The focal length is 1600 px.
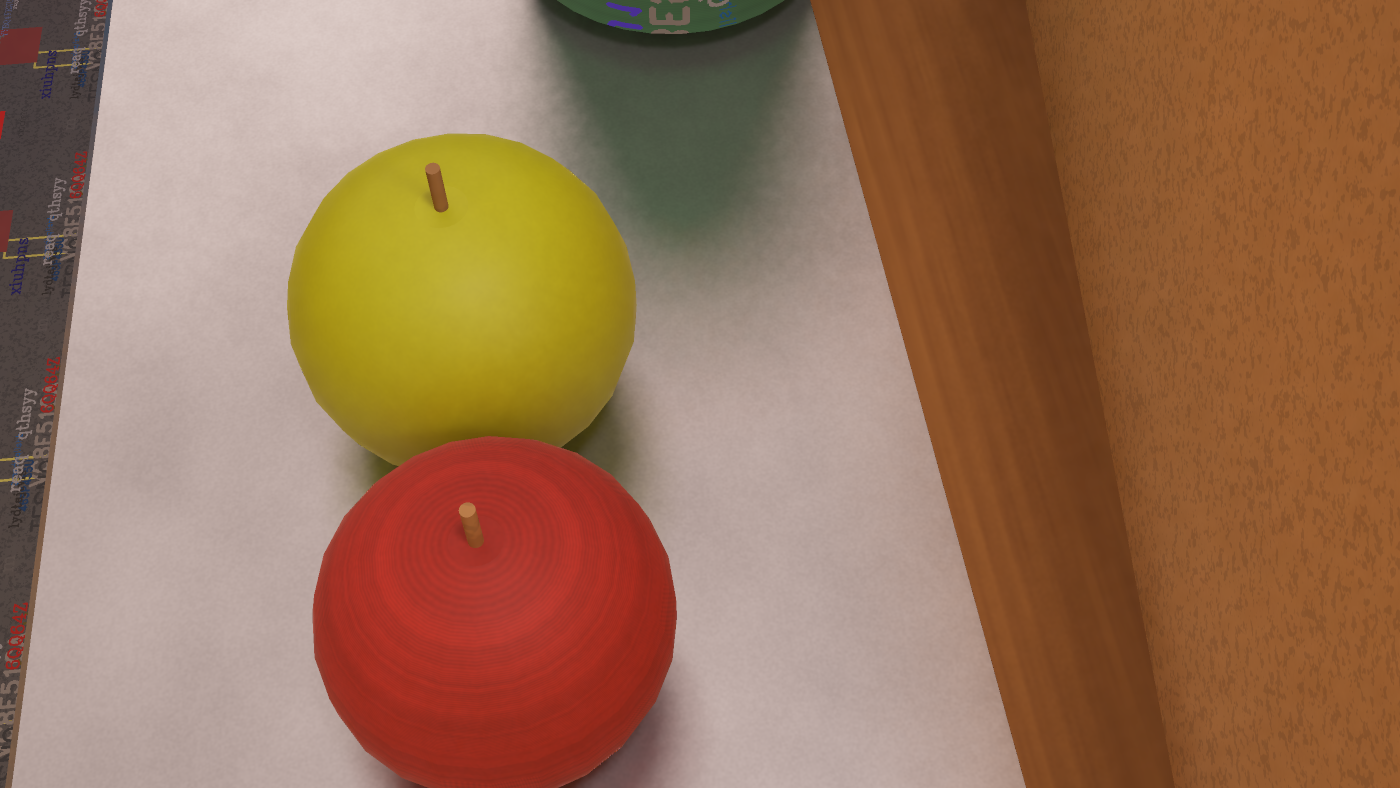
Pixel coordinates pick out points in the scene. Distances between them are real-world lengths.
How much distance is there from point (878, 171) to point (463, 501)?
14.6 cm

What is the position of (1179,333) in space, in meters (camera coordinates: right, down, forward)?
(0.081, -0.010, 0.271)

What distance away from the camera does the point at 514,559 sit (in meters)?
0.245

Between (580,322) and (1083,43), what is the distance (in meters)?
0.126

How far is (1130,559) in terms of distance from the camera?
304mm

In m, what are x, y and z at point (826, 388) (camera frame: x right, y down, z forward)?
(0.026, -0.001, 0.326)

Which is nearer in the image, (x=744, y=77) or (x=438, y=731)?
(x=438, y=731)

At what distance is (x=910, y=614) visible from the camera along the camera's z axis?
29.9 cm

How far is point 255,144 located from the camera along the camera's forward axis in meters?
0.361

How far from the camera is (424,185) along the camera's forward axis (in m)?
0.278

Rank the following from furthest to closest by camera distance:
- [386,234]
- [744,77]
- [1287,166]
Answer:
[744,77], [386,234], [1287,166]

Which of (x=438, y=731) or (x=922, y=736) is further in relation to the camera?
(x=922, y=736)

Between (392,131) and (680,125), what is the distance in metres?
0.065

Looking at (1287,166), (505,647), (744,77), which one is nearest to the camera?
(1287,166)

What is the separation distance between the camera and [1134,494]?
0.301m

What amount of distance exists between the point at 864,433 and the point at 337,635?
118mm

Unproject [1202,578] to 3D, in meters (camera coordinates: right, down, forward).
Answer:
(0.082, 0.030, 0.262)

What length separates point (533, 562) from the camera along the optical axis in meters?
0.245

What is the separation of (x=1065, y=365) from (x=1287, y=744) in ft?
0.379

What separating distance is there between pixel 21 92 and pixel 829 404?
1.444m

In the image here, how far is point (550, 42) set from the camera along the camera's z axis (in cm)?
37.7

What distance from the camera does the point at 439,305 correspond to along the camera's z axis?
0.270 meters

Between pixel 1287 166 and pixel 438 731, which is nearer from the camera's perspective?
pixel 1287 166
